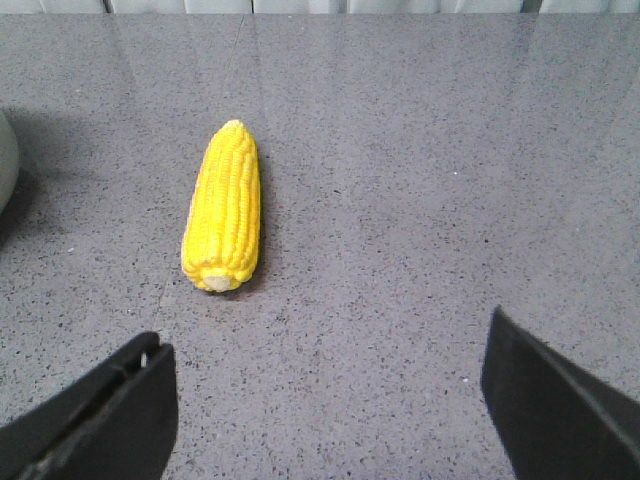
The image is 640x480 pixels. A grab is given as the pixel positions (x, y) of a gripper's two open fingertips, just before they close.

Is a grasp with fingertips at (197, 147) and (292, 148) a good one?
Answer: No

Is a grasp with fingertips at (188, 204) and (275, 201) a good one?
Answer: Yes

